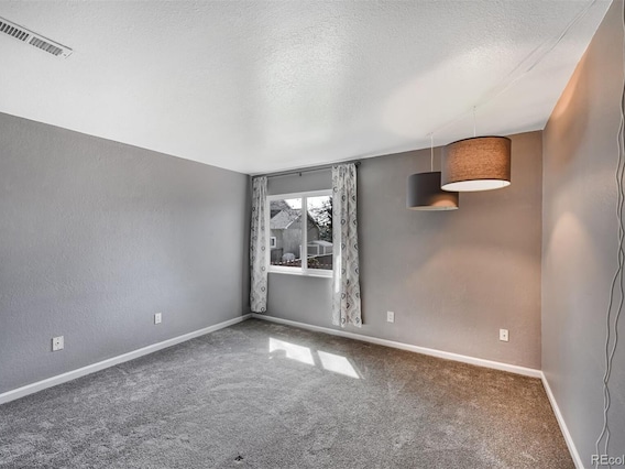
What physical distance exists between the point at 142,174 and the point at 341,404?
3.25 metres

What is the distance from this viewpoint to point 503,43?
5.47 feet

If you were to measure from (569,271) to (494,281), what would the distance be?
1203mm

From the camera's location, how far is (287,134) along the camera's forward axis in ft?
10.1

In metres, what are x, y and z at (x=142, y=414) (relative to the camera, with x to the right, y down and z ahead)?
(-1.33, 1.41, 2.36)

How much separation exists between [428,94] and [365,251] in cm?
219

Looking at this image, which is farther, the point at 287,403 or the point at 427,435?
the point at 287,403

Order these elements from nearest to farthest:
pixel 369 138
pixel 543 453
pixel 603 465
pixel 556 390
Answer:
pixel 603 465, pixel 543 453, pixel 556 390, pixel 369 138

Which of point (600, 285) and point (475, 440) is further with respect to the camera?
point (475, 440)

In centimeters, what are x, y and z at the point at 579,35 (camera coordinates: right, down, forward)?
(141, -105, 160)

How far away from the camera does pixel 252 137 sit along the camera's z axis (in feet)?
10.3

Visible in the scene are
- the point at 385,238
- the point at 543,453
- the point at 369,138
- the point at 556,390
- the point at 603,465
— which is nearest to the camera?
the point at 603,465

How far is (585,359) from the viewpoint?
67.2 inches

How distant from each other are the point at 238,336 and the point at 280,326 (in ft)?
2.28

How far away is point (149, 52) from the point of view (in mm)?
1725

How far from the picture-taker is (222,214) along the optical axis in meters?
4.57

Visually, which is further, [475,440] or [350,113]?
[350,113]

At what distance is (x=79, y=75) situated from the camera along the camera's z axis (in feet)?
6.44

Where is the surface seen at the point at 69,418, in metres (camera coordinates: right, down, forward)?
(-1.85, 1.41, 2.29)

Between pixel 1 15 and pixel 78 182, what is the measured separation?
5.99 ft

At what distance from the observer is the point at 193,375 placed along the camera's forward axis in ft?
9.88

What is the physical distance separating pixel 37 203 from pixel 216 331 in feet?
8.43

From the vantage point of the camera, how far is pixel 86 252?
10.0 feet
